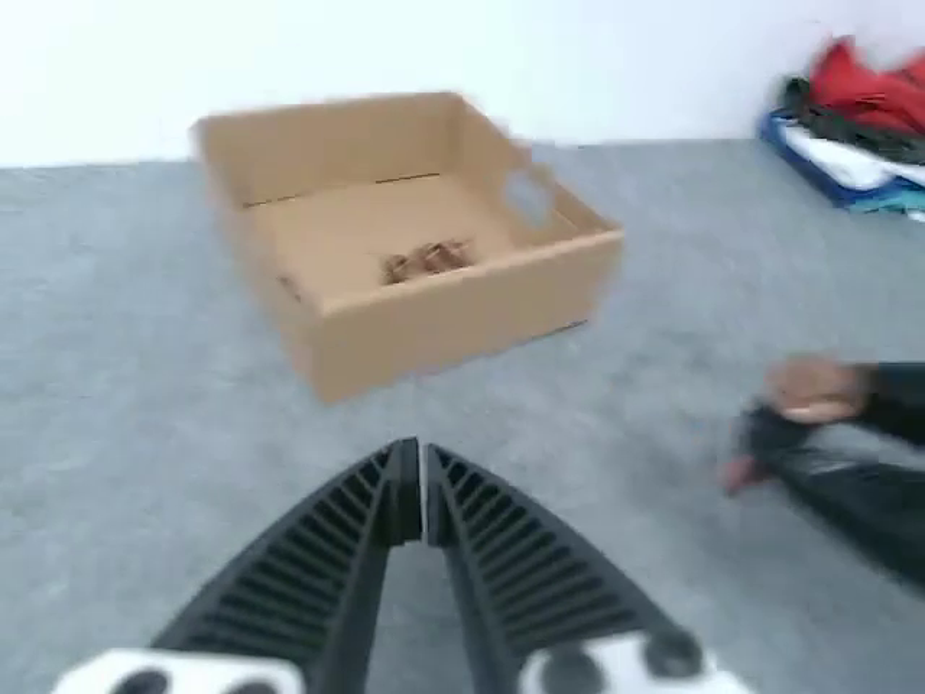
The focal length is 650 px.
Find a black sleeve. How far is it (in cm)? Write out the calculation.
Position in the image: (893, 411)
Opposite edges: (889, 363), (889, 434)
Size in pixels = 434 - 363 = 71 px
Real size ≈ 2.1 cm
Distance from the camera = focal length · real size / size in pixels = 650 · 2.1 / 71 = 19.2 cm
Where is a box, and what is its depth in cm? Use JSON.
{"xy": [333, 187], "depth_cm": 46.5}
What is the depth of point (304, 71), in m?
0.479
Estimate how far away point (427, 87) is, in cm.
52.2
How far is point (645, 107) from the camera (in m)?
0.608
